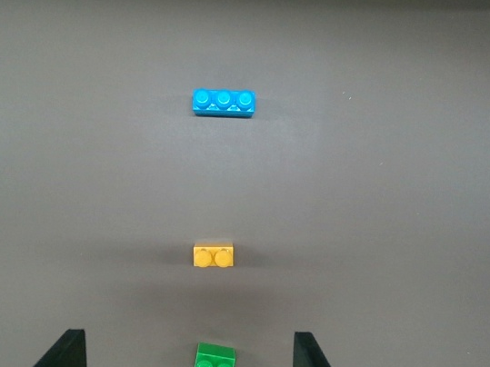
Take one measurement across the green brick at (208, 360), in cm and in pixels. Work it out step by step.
True size: about 6.2 cm
Edges: (195, 358), (234, 364)
Apparent size = sqrt((234 - 195)^2 + (364 - 358)^2) = 39 px
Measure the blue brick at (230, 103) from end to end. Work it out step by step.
True size: about 9.2 cm
Edges: (192, 102), (254, 104)
Apparent size = sqrt((254 - 192)^2 + (104 - 102)^2) = 62 px
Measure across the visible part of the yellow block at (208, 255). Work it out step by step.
True size: about 6.0 cm
Edges: (194, 255), (233, 255)
Apparent size = 233 - 194 = 39 px
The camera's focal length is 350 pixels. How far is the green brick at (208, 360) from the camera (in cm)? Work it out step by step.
Distance from the camera = focal length * true size / apparent size = 350 * 6.2 / 39 = 55.6 cm
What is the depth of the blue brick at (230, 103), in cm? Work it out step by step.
Distance from the camera = focal length * true size / apparent size = 350 * 9.2 / 62 = 51.9 cm
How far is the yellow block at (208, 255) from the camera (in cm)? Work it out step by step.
Distance from the camera = focal length * true size / apparent size = 350 * 6.0 / 39 = 53.8 cm
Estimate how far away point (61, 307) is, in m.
0.596
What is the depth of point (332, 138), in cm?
57.3
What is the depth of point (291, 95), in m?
0.568
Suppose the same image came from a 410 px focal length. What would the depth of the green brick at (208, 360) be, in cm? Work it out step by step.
Distance from the camera = focal length * true size / apparent size = 410 * 6.2 / 39 = 65.2 cm
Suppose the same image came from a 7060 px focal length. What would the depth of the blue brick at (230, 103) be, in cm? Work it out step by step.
Distance from the camera = focal length * true size / apparent size = 7060 * 9.2 / 62 = 1047.6 cm
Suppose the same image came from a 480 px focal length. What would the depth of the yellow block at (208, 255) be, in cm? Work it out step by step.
Distance from the camera = focal length * true size / apparent size = 480 * 6.0 / 39 = 73.8 cm
